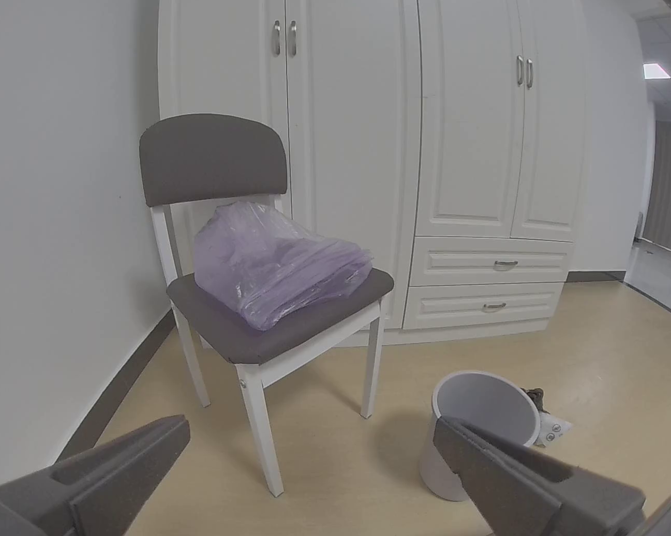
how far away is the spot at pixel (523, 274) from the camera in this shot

Approximately 38.8 inches

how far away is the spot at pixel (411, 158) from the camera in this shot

Approximately 31.4 inches

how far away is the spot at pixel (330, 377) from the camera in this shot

Approximately 34.3 inches

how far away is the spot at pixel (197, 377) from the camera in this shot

Approximately 26.2 inches

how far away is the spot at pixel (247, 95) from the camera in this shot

Approximately 26.9 inches

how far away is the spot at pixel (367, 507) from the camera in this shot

Approximately 17.9 inches

